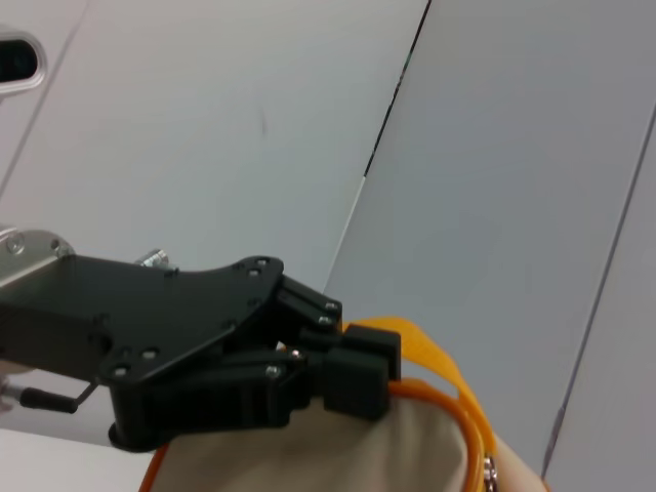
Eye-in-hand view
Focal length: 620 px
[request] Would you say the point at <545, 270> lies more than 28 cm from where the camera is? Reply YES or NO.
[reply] YES
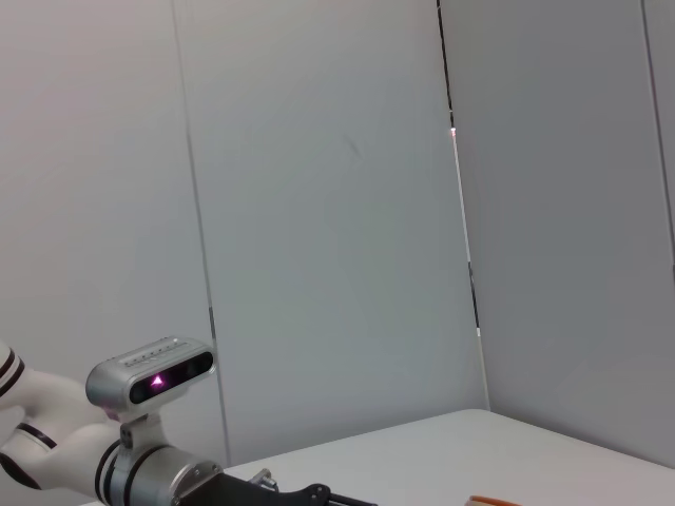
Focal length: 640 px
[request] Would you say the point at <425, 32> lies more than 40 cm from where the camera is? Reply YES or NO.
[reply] YES
